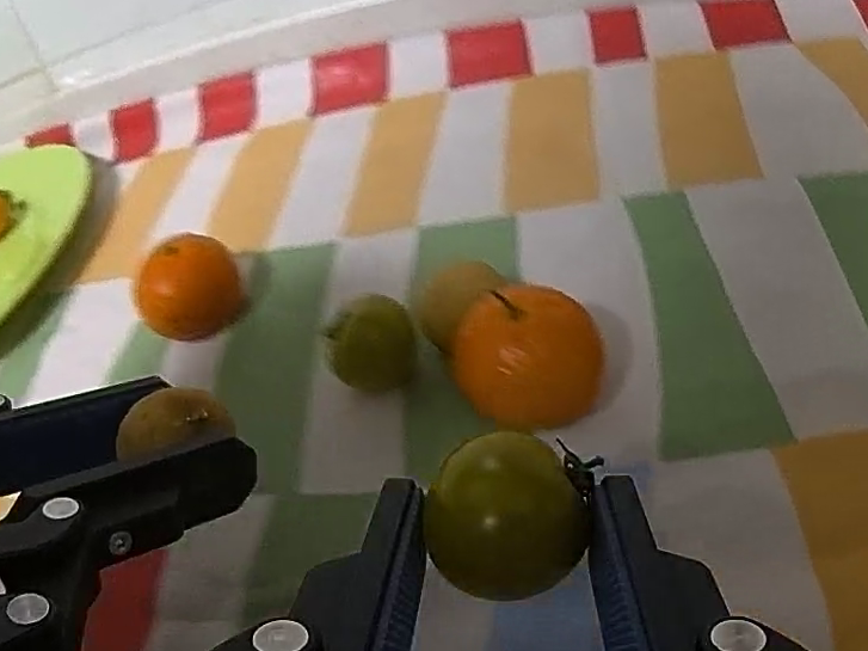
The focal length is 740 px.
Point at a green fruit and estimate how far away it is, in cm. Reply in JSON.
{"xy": [505, 522], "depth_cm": 10.7}
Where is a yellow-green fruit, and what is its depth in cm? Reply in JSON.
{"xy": [459, 284], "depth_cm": 22.1}
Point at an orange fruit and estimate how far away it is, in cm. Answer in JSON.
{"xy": [186, 290], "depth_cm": 24.5}
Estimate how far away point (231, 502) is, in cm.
14.5
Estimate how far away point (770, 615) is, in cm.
15.3
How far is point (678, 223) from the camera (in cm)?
25.7
